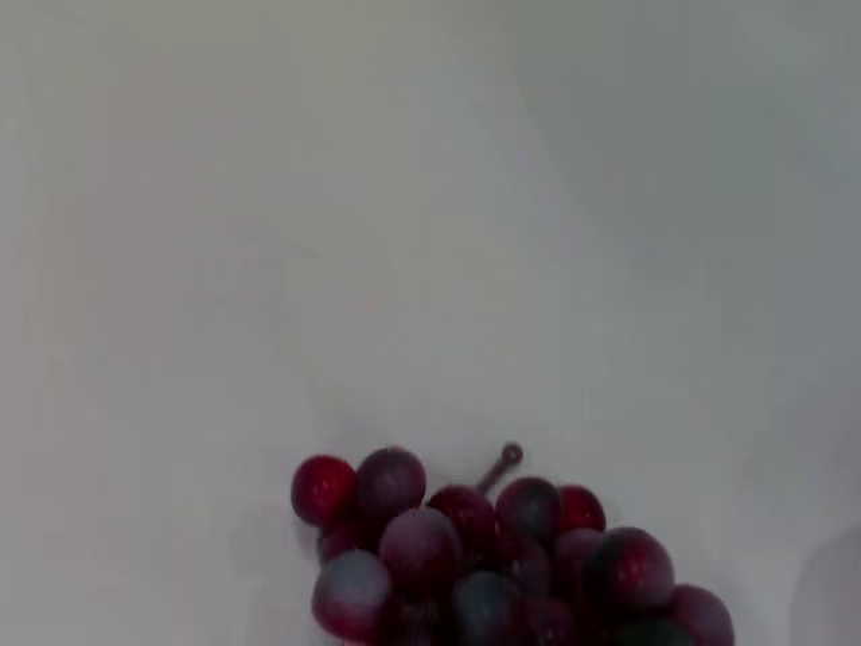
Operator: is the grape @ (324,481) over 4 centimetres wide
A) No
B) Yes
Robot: A
